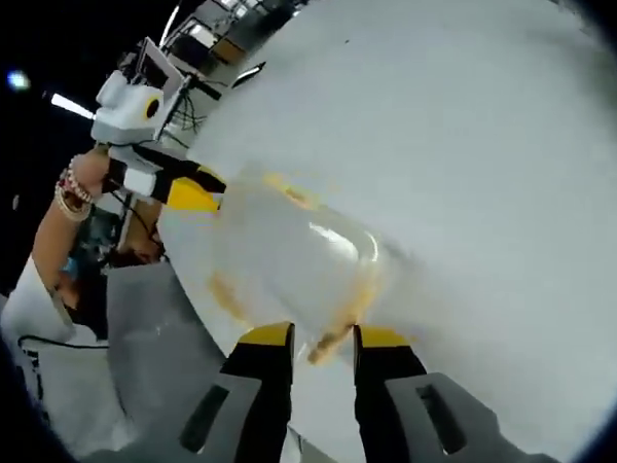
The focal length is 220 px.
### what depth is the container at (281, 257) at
24.5 cm.

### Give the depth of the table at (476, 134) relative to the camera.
14.8 cm.

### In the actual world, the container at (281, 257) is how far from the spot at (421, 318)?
16.0 cm.

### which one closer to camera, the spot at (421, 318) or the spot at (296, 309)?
The spot at (421, 318).

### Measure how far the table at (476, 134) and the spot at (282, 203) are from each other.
23.4 cm.

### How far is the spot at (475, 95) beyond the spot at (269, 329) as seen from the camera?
4.8 cm.

